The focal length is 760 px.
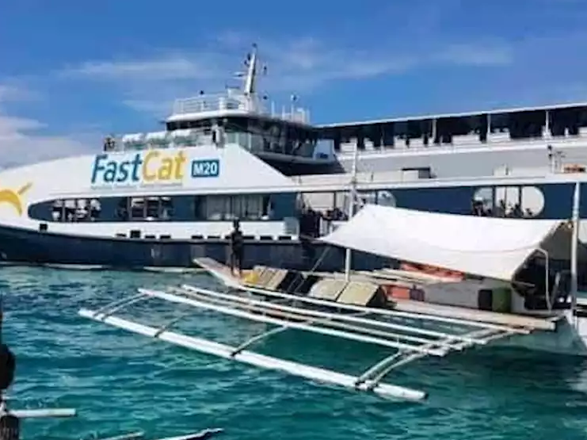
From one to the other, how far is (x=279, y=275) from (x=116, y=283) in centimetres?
1294

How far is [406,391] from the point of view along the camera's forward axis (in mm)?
12393

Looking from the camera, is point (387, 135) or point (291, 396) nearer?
point (291, 396)

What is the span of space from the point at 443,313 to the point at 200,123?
27.9 metres

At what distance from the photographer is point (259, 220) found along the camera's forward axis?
119 ft

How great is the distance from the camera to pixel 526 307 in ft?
57.2

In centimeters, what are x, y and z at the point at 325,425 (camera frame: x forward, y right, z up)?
(1164, 50, -317)

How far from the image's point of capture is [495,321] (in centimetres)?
1568

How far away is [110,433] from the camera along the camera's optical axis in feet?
36.4

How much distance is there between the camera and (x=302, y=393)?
13.7 m

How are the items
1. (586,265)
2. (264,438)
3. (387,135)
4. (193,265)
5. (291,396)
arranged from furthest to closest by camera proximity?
(387,135)
(193,265)
(586,265)
(291,396)
(264,438)

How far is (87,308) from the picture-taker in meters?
25.6

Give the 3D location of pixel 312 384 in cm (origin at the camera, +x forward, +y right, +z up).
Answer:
(1447, 36, -314)

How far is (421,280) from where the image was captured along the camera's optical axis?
21.0 meters

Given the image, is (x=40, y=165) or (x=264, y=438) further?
(x=40, y=165)

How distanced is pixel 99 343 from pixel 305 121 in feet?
96.9

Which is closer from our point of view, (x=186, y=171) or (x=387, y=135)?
(x=186, y=171)

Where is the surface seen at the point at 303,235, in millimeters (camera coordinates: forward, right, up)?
(35383, 450, -708)

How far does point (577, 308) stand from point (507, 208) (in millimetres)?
14269

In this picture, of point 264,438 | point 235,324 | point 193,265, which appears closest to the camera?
point 264,438

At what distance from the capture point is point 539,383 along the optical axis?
1441 cm

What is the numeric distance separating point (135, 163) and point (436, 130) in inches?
701

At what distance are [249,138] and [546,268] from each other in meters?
26.1
